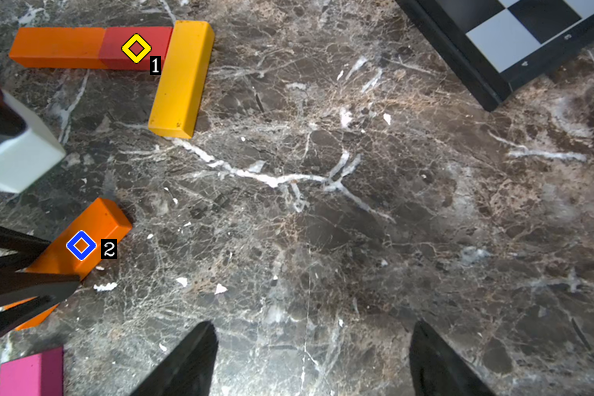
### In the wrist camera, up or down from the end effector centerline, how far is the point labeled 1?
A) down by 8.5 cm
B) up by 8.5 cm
B)

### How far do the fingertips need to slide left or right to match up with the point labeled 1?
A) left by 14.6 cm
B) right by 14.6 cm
A)

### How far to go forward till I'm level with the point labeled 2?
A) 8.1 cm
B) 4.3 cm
A)

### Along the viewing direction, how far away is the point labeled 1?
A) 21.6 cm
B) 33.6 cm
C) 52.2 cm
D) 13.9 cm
A)

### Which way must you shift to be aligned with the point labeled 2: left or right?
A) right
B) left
B)

